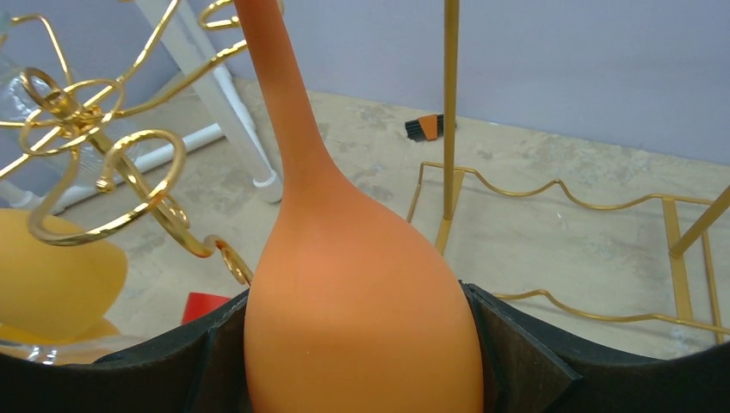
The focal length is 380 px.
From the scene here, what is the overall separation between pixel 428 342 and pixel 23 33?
2.738 ft

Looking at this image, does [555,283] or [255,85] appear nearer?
[555,283]

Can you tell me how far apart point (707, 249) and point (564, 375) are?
47.2 centimetres

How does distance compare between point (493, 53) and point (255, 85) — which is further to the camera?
point (255, 85)

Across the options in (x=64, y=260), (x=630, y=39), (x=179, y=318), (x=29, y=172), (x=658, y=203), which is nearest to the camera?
(x=179, y=318)

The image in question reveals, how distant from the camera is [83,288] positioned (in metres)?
0.275

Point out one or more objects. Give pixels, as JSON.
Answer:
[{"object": "orange wine glass", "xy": [362, 328]}, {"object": "tall gold wine glass rack", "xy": [449, 103]}]

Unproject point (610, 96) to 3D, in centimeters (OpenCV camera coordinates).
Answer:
(30.3, -14.5, 46.9)

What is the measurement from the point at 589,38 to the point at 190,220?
0.585 metres

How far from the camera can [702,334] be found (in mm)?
367

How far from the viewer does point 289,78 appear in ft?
0.254

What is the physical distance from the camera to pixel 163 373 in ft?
0.247

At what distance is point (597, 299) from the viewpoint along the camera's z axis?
1.323 feet

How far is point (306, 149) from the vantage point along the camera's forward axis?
0.083 metres

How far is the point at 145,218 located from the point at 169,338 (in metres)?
0.583

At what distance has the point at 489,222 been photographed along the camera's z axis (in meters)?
0.480

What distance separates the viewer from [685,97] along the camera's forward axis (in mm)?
431

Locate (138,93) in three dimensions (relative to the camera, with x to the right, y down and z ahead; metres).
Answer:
(-0.491, -0.249, 0.778)
